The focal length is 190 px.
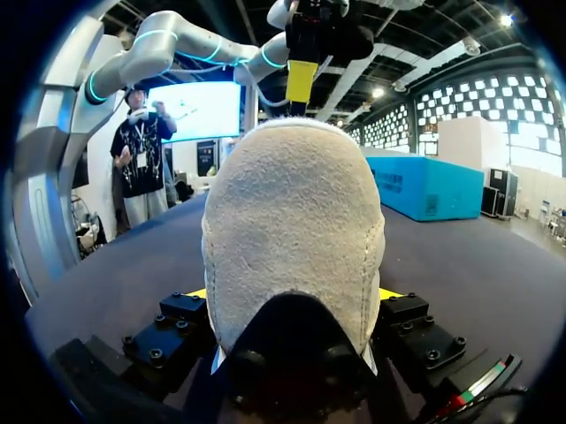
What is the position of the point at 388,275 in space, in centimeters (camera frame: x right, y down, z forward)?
(10.1, 6.3, 17.6)

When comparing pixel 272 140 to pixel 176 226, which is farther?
pixel 176 226

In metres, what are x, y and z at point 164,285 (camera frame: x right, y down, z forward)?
(-0.136, 0.072, 0.150)

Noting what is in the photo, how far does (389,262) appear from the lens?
201 mm

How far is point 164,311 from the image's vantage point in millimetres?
65

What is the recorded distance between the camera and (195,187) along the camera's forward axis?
12.846 feet

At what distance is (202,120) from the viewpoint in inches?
60.26

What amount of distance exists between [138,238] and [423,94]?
23.005ft

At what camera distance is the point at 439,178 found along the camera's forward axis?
31.6 centimetres

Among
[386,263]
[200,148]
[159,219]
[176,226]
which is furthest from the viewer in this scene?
[200,148]

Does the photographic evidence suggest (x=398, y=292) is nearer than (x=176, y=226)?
Yes

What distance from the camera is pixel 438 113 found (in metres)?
3.699

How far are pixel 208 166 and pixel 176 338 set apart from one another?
5283 mm

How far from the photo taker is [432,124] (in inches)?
158.92

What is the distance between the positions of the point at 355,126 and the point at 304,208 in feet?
23.902

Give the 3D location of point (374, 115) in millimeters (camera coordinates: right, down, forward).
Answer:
(3083, -3970, 5989)

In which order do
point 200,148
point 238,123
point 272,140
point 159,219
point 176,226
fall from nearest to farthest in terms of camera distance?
point 272,140 < point 176,226 < point 159,219 < point 238,123 < point 200,148

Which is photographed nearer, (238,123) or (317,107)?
(238,123)

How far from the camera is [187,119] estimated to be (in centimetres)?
146.5

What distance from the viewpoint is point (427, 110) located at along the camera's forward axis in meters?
4.045

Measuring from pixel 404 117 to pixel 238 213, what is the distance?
701.0 cm

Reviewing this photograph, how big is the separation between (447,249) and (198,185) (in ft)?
15.354
